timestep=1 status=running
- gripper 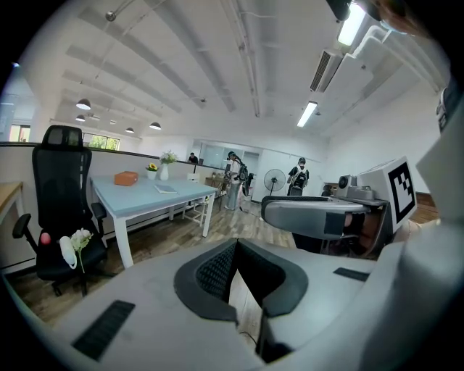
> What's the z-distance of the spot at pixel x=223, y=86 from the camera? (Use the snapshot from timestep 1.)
2.71 m
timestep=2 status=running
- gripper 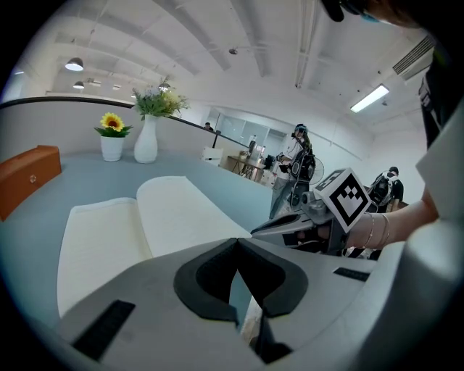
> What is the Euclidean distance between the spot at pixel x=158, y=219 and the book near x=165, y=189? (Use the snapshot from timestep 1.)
1.06 m
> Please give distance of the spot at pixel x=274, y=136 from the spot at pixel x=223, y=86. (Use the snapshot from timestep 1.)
2.48 m
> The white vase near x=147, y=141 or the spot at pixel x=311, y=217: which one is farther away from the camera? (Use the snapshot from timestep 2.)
the white vase near x=147, y=141
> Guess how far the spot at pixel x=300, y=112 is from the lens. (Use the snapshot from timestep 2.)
2.56 m
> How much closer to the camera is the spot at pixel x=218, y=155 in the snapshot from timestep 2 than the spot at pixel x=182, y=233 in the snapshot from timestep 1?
0.28 m
